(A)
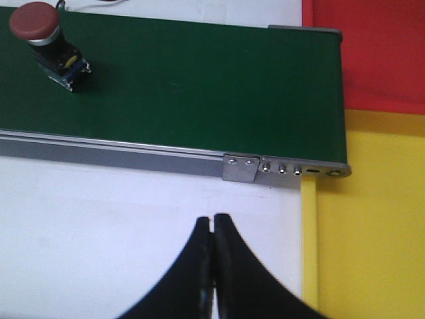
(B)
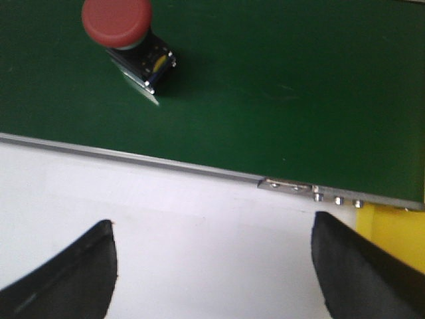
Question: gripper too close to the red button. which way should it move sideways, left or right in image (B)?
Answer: right

